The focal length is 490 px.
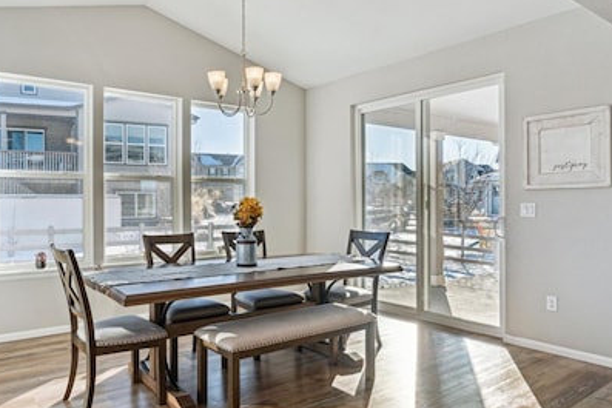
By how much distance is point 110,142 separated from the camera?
14.6 ft

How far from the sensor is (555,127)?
13.3 ft

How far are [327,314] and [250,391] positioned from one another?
68 cm

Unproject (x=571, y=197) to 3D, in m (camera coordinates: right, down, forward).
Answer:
(1.96, -0.04, 4.01)

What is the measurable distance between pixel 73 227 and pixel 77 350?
72.1 inches

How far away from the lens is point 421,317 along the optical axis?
4.97 metres

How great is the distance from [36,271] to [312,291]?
237 centimetres

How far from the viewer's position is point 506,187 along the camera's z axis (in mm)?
4357

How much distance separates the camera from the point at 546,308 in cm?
412

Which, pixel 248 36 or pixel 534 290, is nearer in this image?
pixel 534 290

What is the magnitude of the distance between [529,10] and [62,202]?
4.13 meters

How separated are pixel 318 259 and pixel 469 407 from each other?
151 cm

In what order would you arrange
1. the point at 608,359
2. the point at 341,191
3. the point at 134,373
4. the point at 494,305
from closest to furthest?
the point at 134,373 → the point at 608,359 → the point at 494,305 → the point at 341,191

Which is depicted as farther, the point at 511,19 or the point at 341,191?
the point at 341,191

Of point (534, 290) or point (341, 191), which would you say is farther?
point (341, 191)

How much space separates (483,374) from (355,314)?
40.3 inches

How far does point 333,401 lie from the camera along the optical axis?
292 cm

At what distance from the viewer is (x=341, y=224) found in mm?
5662

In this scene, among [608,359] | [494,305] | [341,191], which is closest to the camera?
[608,359]

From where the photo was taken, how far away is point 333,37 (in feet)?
15.9

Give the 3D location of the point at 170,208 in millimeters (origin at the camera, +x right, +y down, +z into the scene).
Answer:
(-1393, 46, 4859)

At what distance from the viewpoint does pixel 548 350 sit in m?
4.06

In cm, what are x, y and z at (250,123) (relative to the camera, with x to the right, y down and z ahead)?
(-65, -91, 555)
